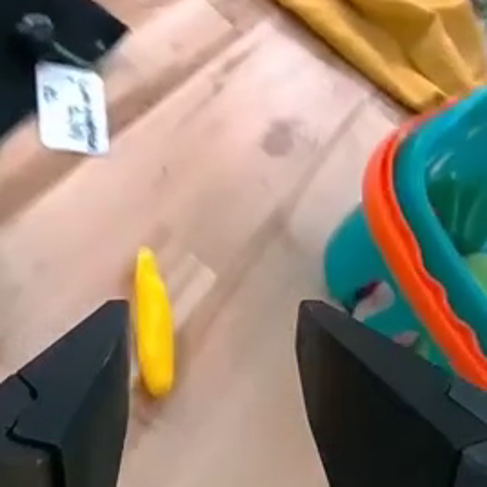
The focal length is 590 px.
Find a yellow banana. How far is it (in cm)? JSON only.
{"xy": [153, 324], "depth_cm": 25.3}
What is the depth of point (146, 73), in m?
0.343
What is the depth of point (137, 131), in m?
0.319
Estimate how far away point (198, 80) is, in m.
0.359
